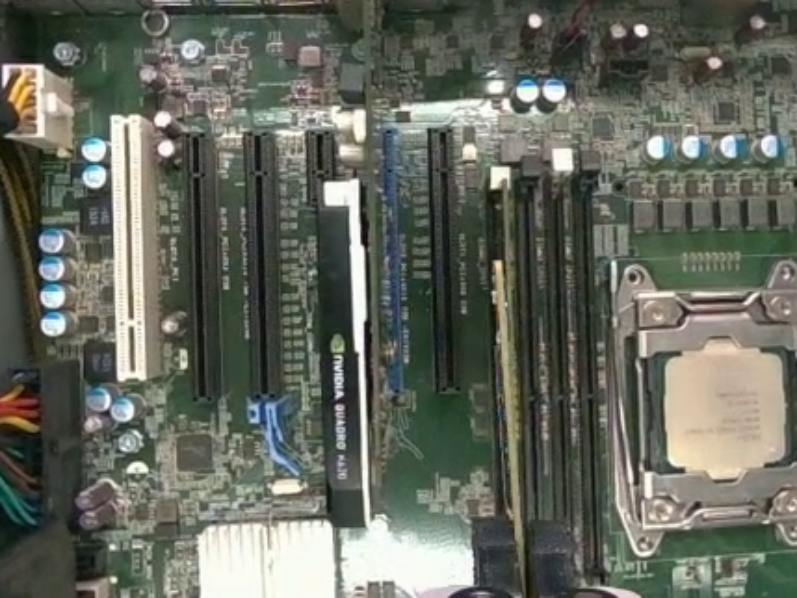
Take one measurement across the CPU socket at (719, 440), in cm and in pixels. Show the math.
True span: about 8.3 cm
Opposite edges: (709, 290), (726, 525)
Span in pixels = sqrt((726 - 709)^2 + (525 - 290)^2) = 236 px
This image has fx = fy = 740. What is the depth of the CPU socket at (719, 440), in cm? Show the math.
Distance from the camera = focal length * true span / span in pixels = 740 * 8.3 / 236 = 26.0 cm
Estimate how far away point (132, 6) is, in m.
0.245
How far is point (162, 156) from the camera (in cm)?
24.0
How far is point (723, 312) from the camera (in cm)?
25.9
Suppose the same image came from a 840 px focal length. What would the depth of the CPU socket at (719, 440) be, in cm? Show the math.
Distance from the camera = focal length * true span / span in pixels = 840 * 8.3 / 236 = 29.5 cm
